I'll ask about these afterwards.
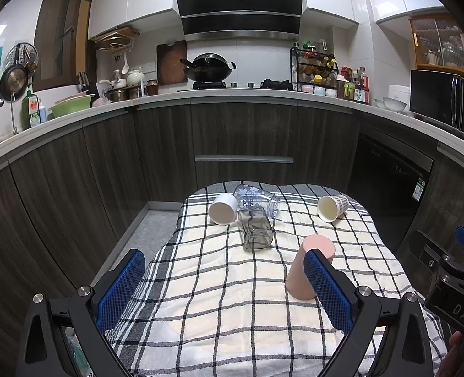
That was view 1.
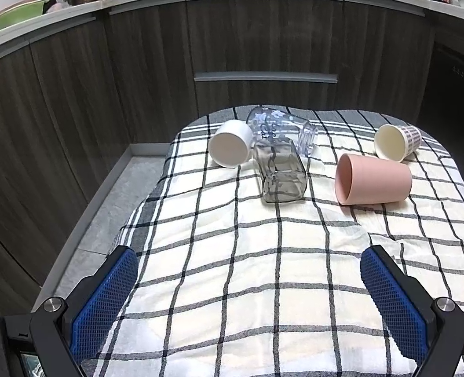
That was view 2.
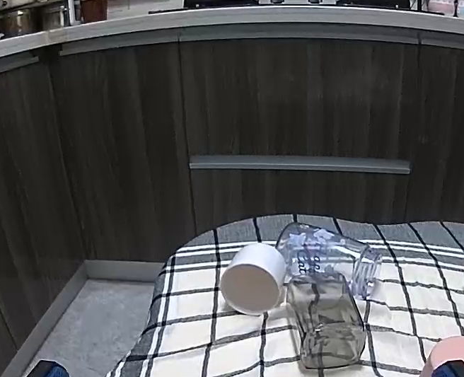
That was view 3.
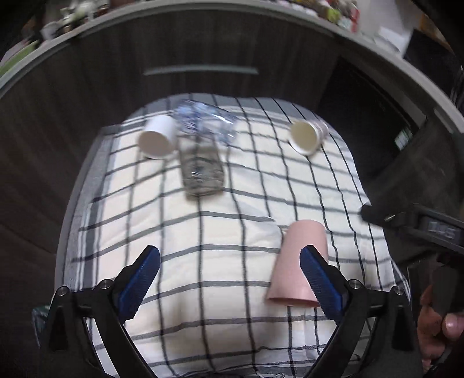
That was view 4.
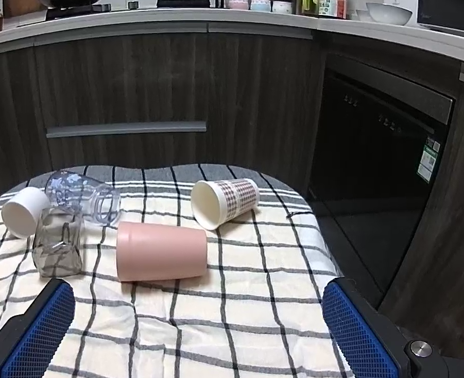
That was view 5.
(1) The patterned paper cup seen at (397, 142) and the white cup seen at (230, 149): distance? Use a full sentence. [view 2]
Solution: distance from the patterned paper cup seen at (397, 142) to the white cup seen at (230, 149) is roughly 30.4 cm
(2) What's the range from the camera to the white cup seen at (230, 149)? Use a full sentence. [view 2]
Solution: The distance from the camera to the white cup seen at (230, 149) is 44.6 cm.
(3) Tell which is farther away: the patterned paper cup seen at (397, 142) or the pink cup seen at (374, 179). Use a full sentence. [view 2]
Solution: Checking the patterned paper cup seen at (397, 142) against the pink cup seen at (374, 179), the farther from the camera turns out to be the patterned paper cup.
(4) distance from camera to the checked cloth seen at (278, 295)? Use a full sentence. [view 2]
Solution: Measured from the camera, the checked cloth seen at (278, 295) is 28.4 cm away.
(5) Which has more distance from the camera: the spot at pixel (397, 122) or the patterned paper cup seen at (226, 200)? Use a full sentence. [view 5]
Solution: Of the two, the patterned paper cup seen at (226, 200) and the spot at pixel (397, 122), the farther is the spot at pixel (397, 122).
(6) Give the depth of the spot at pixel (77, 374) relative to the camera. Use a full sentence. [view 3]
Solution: The spot at pixel (77, 374) is at a depth of 102.5 cm.
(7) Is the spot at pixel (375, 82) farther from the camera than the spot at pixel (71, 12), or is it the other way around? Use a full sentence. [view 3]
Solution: Of the spot at pixel (375, 82) and the spot at pixel (71, 12), the one sitting further away is the spot at pixel (71, 12).
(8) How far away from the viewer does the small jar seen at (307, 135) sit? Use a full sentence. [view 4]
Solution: The z-distance from the camera to the small jar seen at (307, 135) is 33.4 cm.
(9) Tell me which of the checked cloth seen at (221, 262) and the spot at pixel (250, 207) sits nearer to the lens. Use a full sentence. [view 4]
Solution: Between the spot at pixel (250, 207) and the checked cloth seen at (221, 262), the nearer to the camera turns out to be the checked cloth seen at (221, 262).
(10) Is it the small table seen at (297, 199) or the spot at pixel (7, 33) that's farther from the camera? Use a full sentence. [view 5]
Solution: Between the small table seen at (297, 199) and the spot at pixel (7, 33), the more distant from the lens is the spot at pixel (7, 33).
